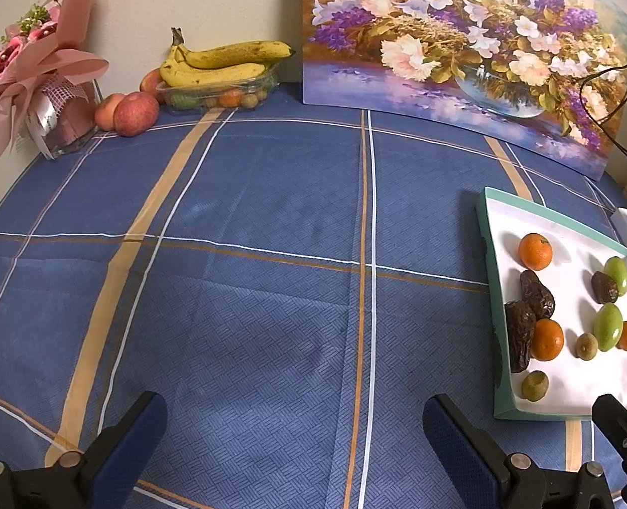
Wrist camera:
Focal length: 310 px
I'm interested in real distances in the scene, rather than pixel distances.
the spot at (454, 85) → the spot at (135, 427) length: 511 mm.
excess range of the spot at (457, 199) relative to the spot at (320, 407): 126 mm.
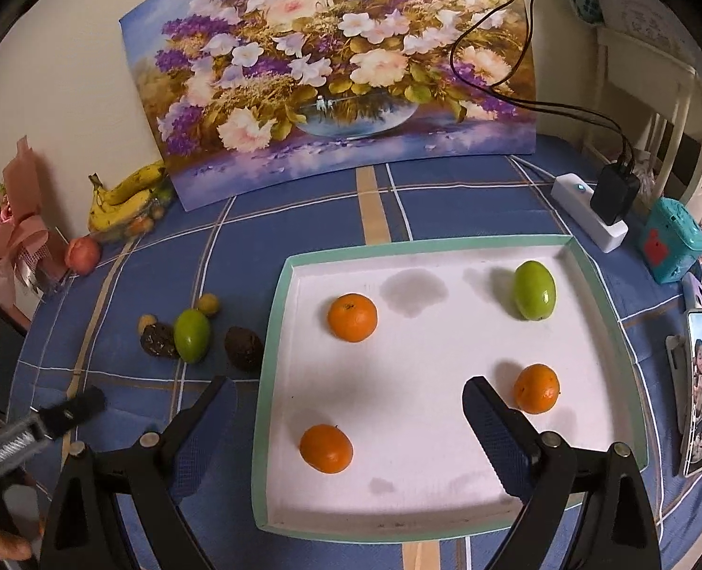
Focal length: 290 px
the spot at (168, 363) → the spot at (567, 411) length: 369 mm.
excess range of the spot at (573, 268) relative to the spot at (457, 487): 74 mm.
